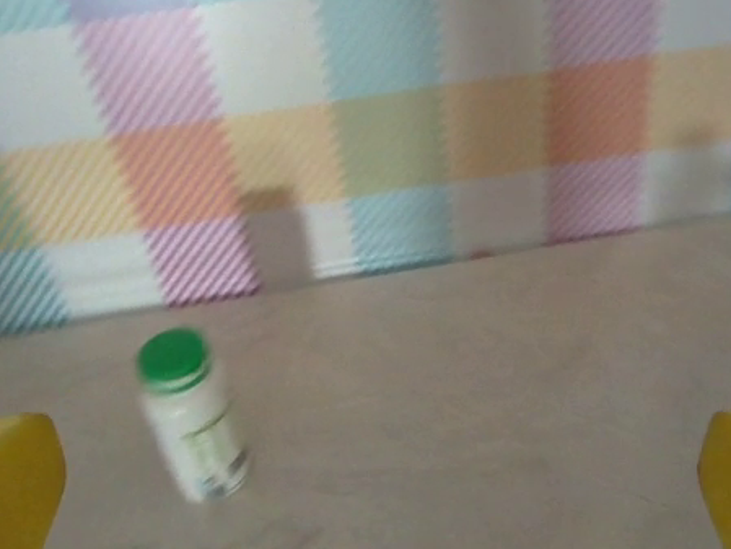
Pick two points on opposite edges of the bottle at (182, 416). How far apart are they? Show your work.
Actual span ≈ 4.6 cm
Edge pixels: (150, 427), (229, 401)
Span in the image = √((229 - 150)² + (427 - 401)²) = 83 px
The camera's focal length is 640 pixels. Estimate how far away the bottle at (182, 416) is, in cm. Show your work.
Depth = focal length · actual span / span in the image = 640 · 4.6 / 83 = 35.5 cm
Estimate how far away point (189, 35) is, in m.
0.468
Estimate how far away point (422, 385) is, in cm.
46.0
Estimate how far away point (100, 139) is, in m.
0.499
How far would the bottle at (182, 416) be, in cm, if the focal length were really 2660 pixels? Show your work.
Depth = focal length · actual span / span in the image = 2660 · 4.6 / 83 = 147.4 cm
